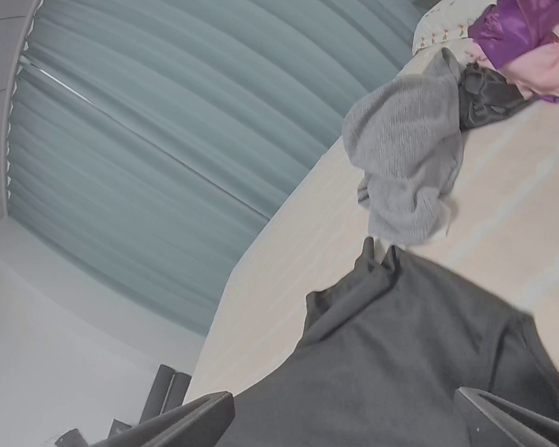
Between the point at column 247, row 337 and the point at column 311, row 195, the one lying at greater depth is the point at column 311, row 195.
From the look of it, the point at column 473, row 414 is 49 mm from the camera.
Depth comparison of the point at column 536, row 121 and the point at column 454, row 426: the farther is the point at column 536, row 121.
The distance from the camera to the point at column 267, row 184 comes out to 1592 mm.
